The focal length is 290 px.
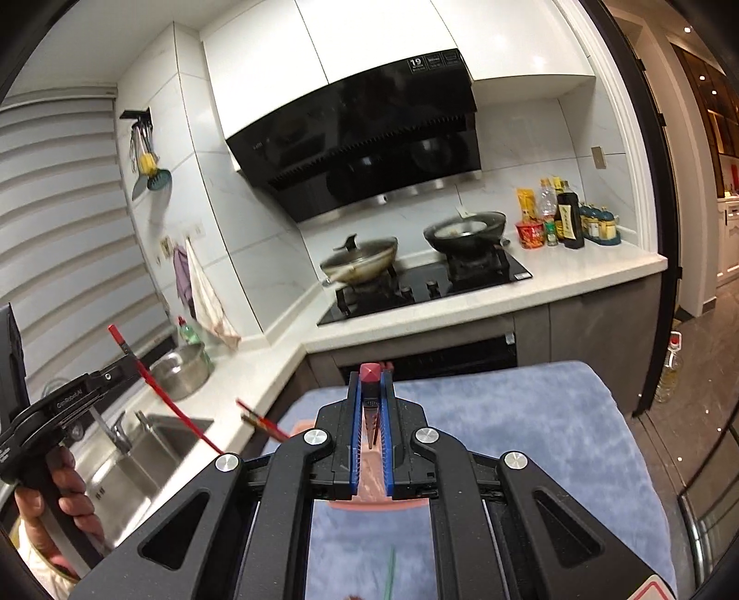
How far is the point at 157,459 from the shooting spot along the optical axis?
0.630 meters

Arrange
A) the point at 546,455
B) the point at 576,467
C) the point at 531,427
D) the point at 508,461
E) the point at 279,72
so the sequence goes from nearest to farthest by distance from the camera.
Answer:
the point at 508,461, the point at 576,467, the point at 546,455, the point at 531,427, the point at 279,72

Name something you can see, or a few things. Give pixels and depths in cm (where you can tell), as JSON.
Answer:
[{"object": "basket", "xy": [377, 503], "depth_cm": 35.4}, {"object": "chopstick", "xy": [153, 385]}, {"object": "thin green stick", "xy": [390, 573]}]

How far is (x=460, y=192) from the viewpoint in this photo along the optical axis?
3.892 ft

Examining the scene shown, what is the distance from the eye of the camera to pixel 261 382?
76.1cm

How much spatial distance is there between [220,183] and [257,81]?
437mm

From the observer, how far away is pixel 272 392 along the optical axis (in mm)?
734

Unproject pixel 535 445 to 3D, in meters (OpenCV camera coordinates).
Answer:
(0.252, 0.207, 0.351)

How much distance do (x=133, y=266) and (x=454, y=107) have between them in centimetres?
138.0

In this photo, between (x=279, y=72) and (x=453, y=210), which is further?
(x=453, y=210)

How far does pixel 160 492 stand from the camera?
39.5 centimetres

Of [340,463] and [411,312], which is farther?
[411,312]

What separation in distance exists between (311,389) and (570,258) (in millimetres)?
1041

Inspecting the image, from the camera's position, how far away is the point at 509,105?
0.955 meters

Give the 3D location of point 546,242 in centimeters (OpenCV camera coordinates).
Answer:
(75.5, -29.4, 104.5)

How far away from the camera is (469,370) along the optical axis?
0.882 m

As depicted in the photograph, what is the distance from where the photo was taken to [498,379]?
537 millimetres

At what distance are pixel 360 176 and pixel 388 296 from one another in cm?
52.7
